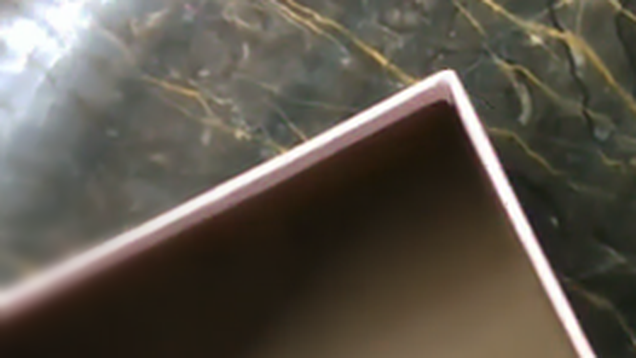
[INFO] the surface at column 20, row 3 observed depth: 0.347 m
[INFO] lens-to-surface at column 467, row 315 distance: 0.313 m
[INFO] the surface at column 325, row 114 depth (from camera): 0.329 m
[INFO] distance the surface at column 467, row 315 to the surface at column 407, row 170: 0.046 m
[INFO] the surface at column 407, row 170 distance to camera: 0.320 m
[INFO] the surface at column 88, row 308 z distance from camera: 0.330 m
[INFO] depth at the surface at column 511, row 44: 0.323 m
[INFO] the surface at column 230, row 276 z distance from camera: 0.325 m
